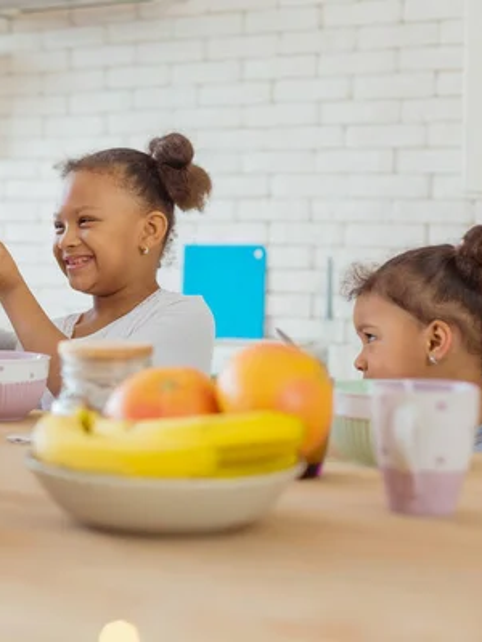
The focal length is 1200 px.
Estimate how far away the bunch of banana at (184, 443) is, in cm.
96.2
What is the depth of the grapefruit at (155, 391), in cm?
102.4
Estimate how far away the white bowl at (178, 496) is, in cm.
97.2
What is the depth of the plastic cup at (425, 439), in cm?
108.0
